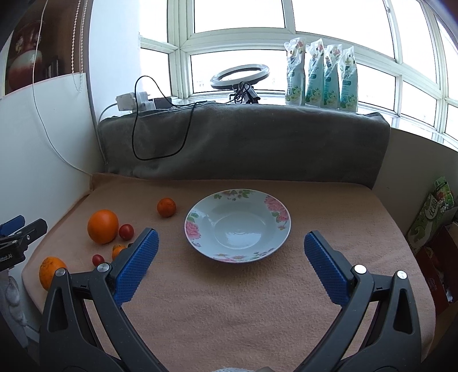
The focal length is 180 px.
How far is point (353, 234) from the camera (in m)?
0.261
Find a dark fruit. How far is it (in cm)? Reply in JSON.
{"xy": [126, 230], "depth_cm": 28.7}
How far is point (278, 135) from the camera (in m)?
0.357
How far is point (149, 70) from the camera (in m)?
0.749
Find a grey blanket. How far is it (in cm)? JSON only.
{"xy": [232, 141], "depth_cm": 37.2}
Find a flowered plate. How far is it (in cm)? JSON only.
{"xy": [234, 226], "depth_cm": 31.2}
